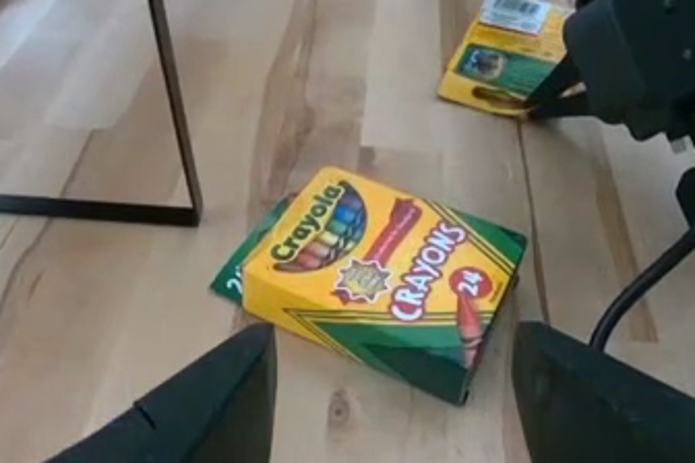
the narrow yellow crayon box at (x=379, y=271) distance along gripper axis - 14.6 cm
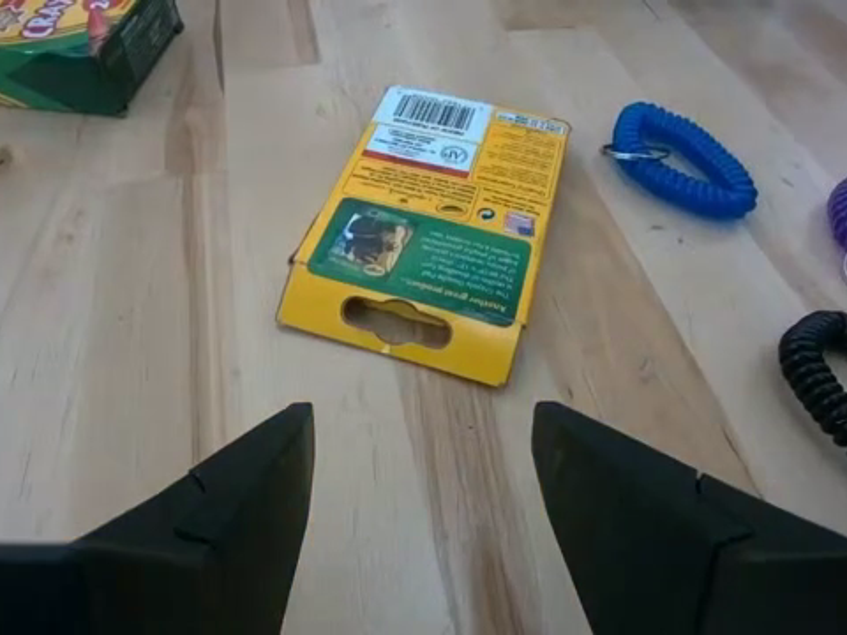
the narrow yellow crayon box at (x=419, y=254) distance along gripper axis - 7.3 cm
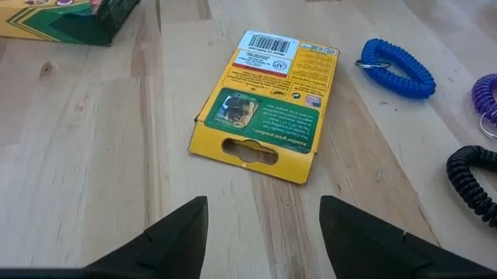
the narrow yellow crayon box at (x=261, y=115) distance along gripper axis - 7.4 cm
